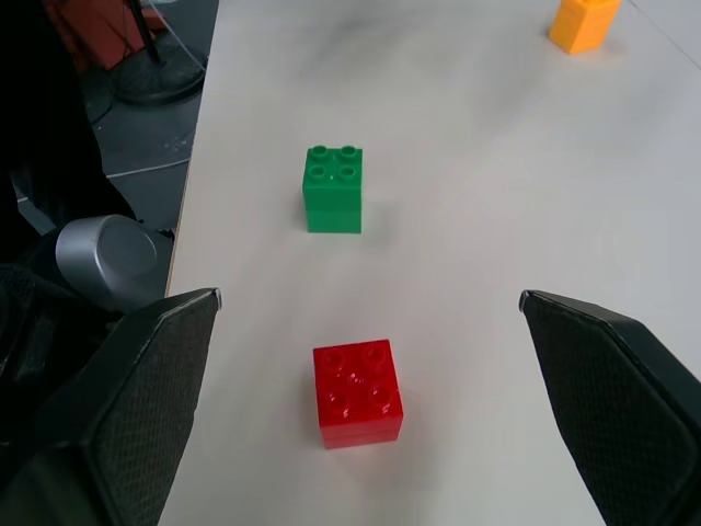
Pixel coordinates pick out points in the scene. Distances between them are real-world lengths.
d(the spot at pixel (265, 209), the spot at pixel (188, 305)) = 19 cm
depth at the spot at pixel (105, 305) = 37 cm
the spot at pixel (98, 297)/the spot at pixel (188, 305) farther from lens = The spot at pixel (98, 297)
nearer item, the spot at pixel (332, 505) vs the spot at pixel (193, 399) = The spot at pixel (193, 399)
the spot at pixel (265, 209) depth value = 27 cm
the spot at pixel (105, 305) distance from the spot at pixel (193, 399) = 33 cm
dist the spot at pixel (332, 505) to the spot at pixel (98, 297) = 29 cm
